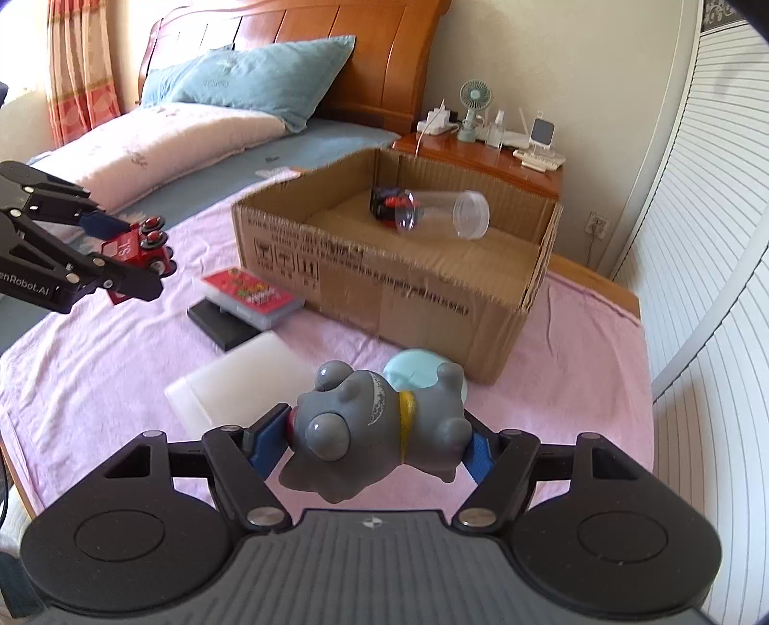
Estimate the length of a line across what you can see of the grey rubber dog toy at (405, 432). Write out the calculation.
True size ≈ 5.8 cm
Endpoints: (289, 432), (472, 433)
Size in the image = √((472 - 289)² + (433 - 432)²) = 183 px
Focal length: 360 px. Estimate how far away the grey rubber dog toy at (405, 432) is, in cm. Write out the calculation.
Depth = focal length × true size / size in the image = 360 × 5.8 / 183 = 11.4 cm
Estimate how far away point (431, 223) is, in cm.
35.1
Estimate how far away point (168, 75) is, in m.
1.20
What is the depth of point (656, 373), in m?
0.58
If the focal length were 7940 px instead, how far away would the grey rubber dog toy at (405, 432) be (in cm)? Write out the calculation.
Depth = focal length × true size / size in the image = 7940 × 5.8 / 183 = 251.7 cm
